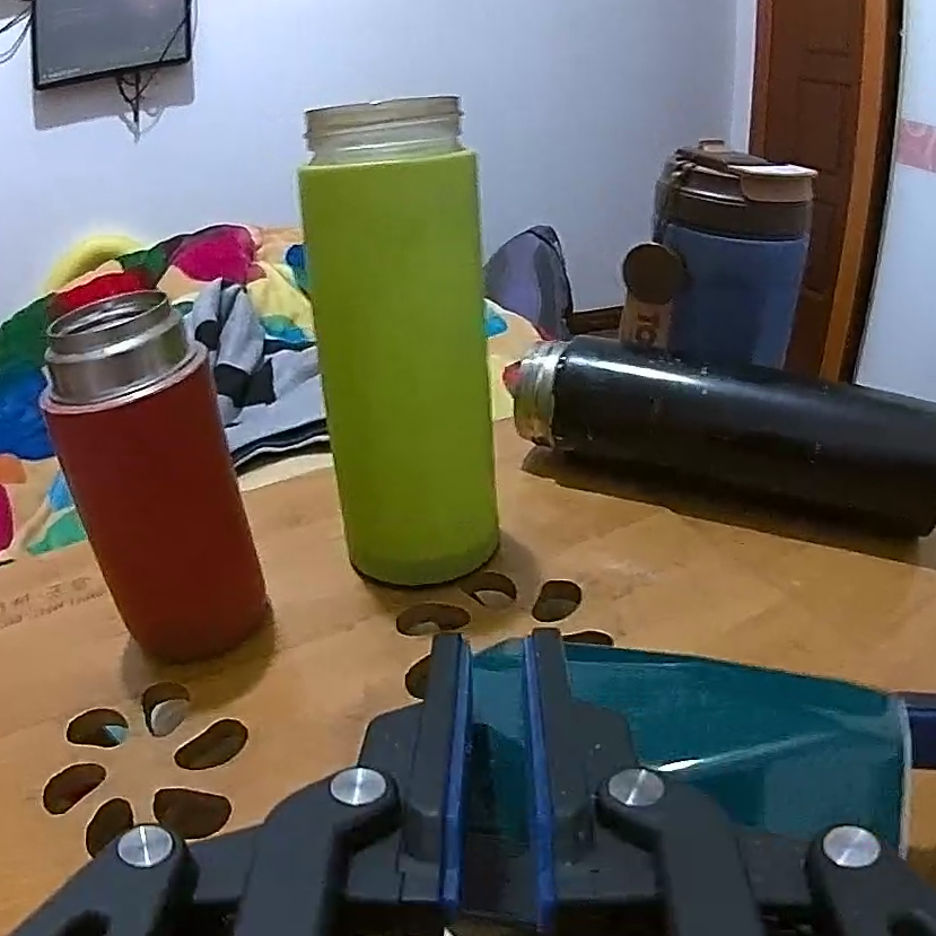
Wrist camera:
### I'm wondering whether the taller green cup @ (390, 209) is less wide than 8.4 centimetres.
Yep.

